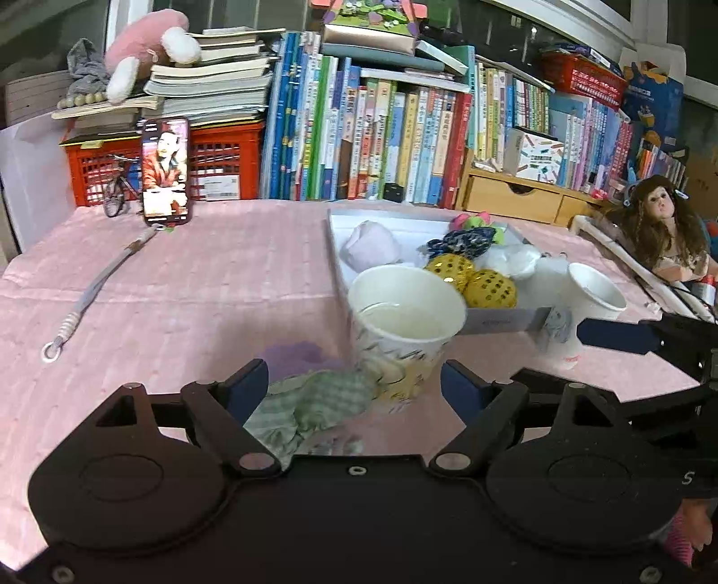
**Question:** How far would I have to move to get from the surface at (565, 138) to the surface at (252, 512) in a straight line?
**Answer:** I get 77.7 centimeters.

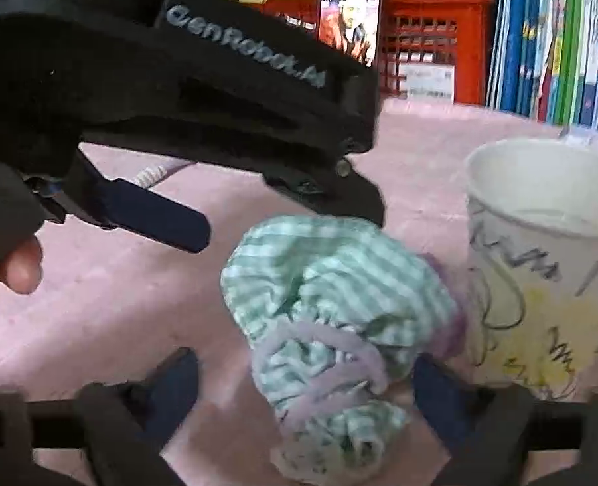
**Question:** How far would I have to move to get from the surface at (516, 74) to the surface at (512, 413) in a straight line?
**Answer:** I get 51.3 centimeters.

